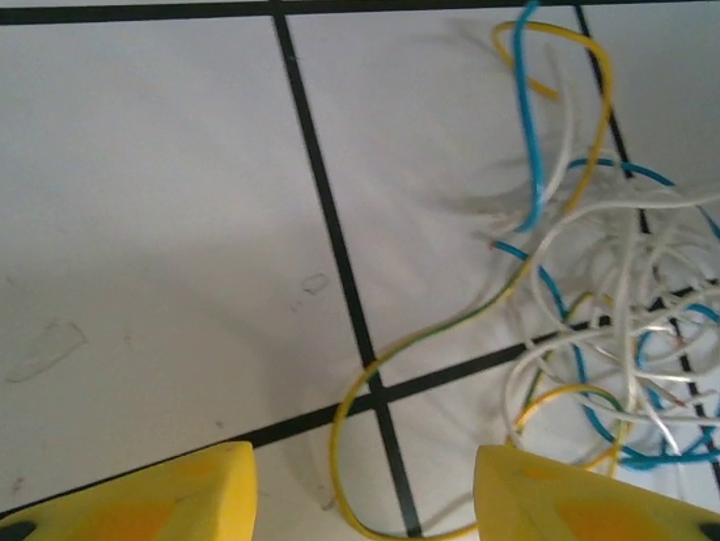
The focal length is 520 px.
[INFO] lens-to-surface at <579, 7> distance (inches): 6.6
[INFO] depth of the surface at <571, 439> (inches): 5.5
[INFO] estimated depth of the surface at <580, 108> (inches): 6.3
